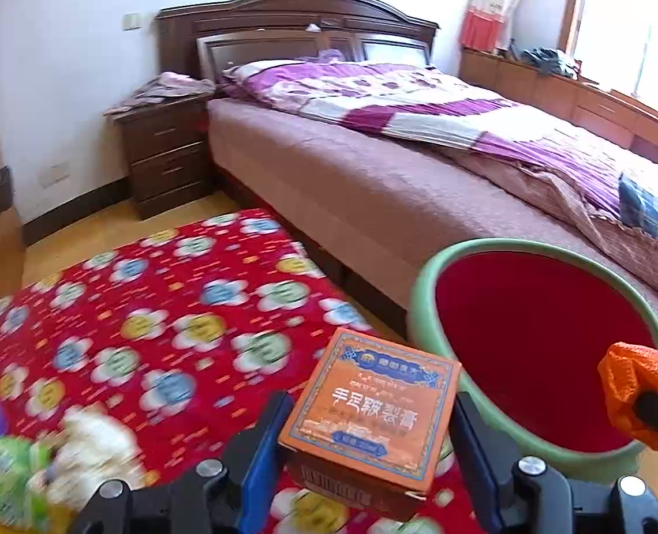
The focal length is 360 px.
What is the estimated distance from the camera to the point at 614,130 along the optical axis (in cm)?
191.3

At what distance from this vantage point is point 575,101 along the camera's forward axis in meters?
2.104

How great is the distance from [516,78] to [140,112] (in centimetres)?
281.0

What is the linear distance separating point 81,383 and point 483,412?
282 mm

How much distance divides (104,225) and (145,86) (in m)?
0.697

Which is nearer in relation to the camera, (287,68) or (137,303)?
(137,303)

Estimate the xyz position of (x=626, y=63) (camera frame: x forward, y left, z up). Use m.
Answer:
(1.864, -2.432, 1.906)

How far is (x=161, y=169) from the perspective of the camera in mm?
1467

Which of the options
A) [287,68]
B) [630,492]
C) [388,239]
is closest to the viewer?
[630,492]

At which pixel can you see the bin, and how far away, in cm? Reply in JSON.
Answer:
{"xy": [426, 296], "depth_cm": 24.8}

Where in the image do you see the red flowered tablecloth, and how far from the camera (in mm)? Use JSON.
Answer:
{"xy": [160, 330], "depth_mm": 255}

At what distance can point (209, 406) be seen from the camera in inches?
8.03

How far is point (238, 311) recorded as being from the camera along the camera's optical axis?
27.1 cm

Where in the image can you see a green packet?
[11,481]

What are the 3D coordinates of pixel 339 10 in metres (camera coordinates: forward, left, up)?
(1.860, -0.004, 1.673)

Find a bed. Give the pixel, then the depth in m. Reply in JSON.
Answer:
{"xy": [438, 168], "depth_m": 0.844}

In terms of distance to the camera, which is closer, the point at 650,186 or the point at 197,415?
the point at 197,415

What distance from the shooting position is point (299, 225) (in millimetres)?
1151

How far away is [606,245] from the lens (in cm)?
53.3

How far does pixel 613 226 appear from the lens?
1.721 ft

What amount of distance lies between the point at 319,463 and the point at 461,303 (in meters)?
0.287

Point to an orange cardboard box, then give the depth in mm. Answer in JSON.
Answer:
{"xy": [373, 406], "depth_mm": 95}
